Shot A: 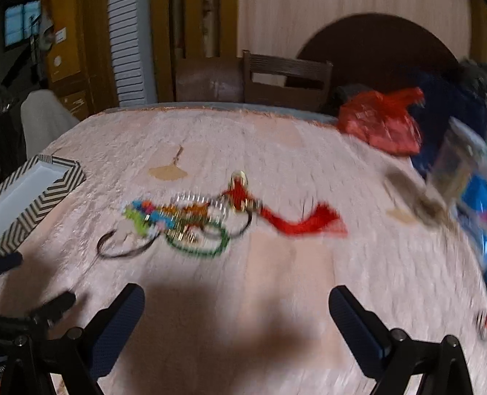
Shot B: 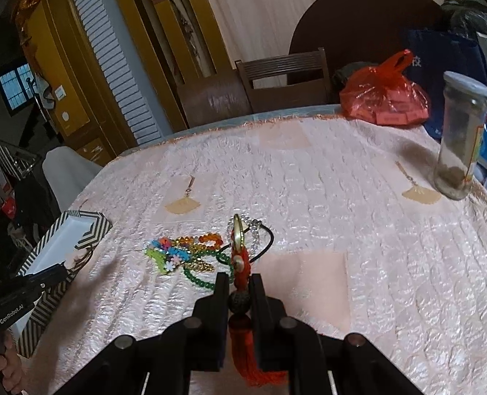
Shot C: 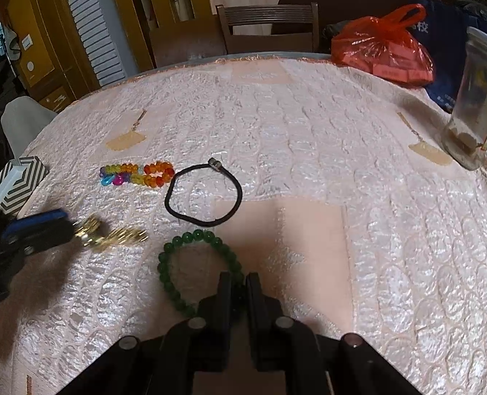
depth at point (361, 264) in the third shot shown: 12.2 centimetres
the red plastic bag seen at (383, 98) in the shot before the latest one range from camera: 38.1 centimetres
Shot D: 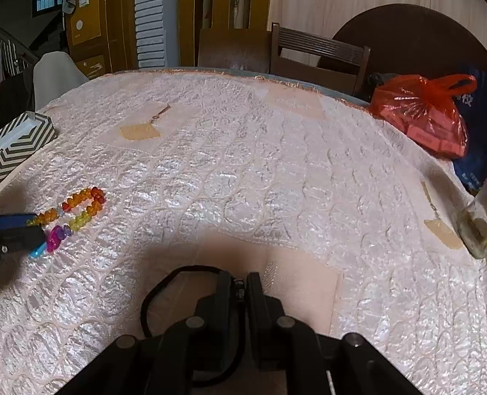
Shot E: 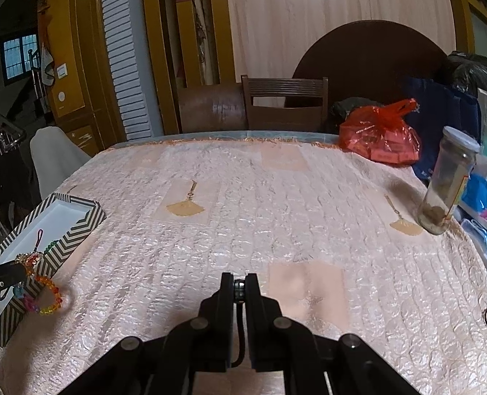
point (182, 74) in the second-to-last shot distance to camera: 47.9 centimetres
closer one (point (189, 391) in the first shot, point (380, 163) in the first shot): Point (189, 391) in the first shot
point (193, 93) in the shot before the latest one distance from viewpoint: 36.1 centimetres
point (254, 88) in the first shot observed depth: 89.0 centimetres
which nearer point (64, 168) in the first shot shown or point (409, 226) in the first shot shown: Point (409, 226) in the first shot shown
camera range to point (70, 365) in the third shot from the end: 8.6 centimetres
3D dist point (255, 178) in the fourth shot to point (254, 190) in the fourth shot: 1.6 centimetres
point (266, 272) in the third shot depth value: 12.7 centimetres
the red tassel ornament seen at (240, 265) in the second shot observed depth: 10.4 centimetres
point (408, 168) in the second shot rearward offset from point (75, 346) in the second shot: 10.9 centimetres
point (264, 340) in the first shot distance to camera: 15.8 centimetres
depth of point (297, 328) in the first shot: 16.7 centimetres
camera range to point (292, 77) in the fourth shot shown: 76.3 centimetres
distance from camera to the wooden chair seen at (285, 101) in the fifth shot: 114.7 centimetres
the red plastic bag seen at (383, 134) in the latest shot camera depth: 45.0 centimetres
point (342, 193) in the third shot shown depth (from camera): 16.1 centimetres
